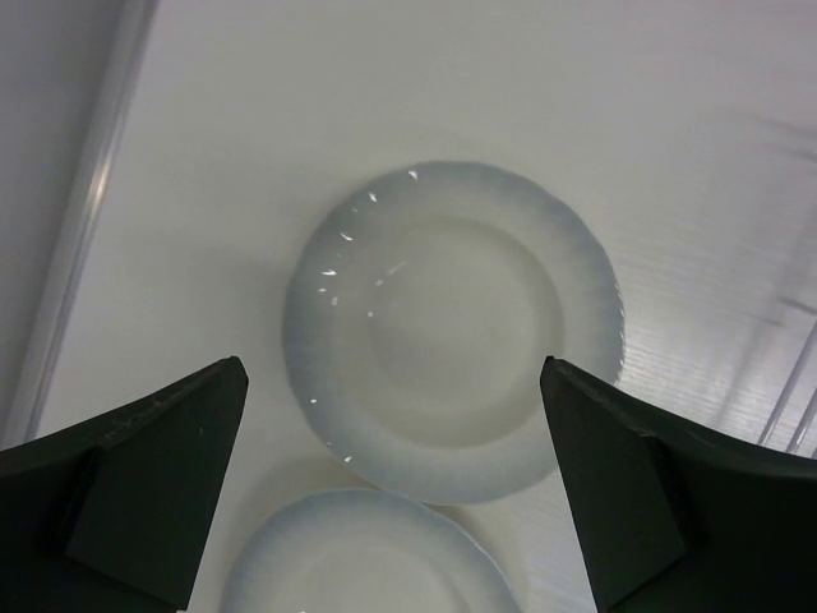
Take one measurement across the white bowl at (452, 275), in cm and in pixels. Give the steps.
Actual size ≈ 18.2 cm
Edges: (352, 469), (544, 190)
Size in pixels = √((544 − 352)² + (469 − 190)²) = 339 px
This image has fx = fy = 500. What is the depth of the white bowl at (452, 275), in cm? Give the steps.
Depth = focal length × actual size ÷ size in pixels = 500 × 18.2 ÷ 339 = 26.8 cm
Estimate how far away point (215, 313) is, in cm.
32.7
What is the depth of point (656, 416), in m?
0.095
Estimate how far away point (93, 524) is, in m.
0.079
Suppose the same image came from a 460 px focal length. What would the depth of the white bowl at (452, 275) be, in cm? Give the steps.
Depth = focal length × actual size ÷ size in pixels = 460 × 18.2 ÷ 339 = 24.7 cm
